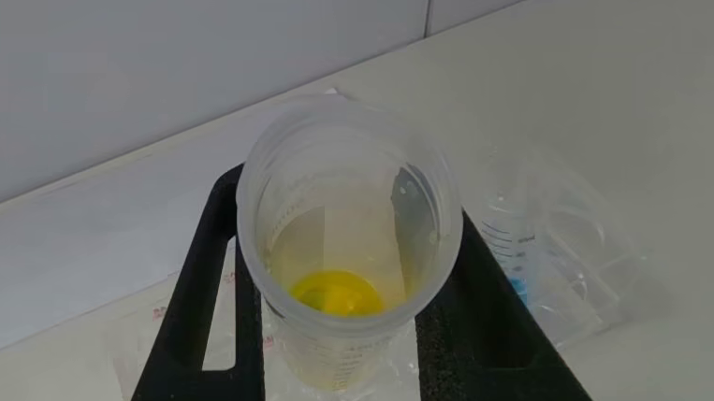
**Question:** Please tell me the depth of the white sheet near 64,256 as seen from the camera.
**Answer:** about 0.362 m

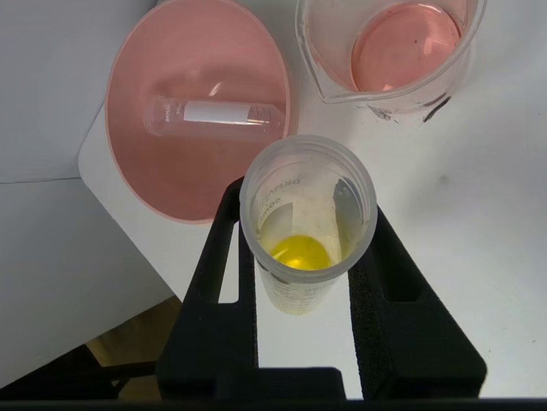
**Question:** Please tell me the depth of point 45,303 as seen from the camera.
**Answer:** about 0.534 m

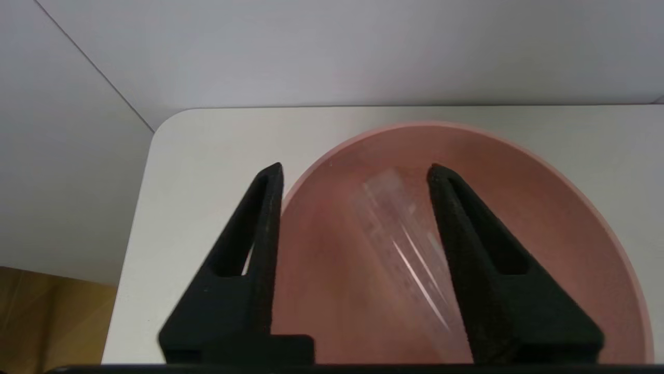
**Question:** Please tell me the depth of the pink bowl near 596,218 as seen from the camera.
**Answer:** about 0.141 m

